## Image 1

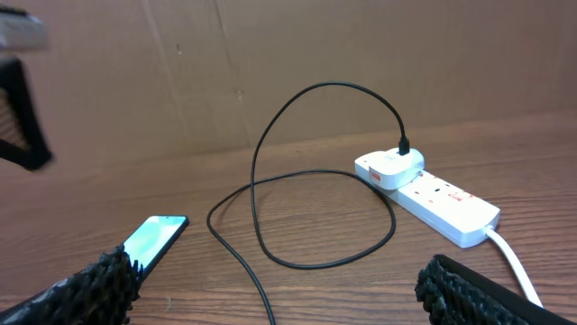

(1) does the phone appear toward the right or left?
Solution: Left.
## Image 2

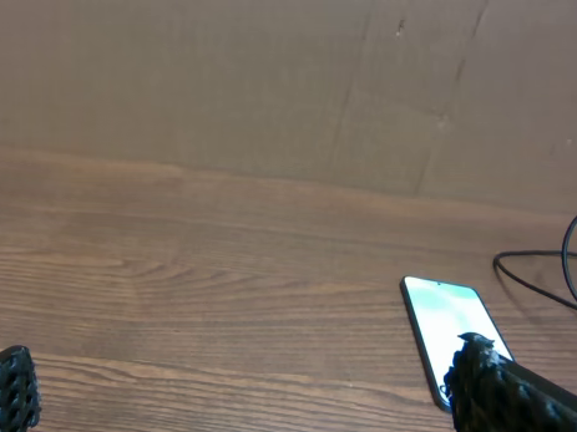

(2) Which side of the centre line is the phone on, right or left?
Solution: Right.
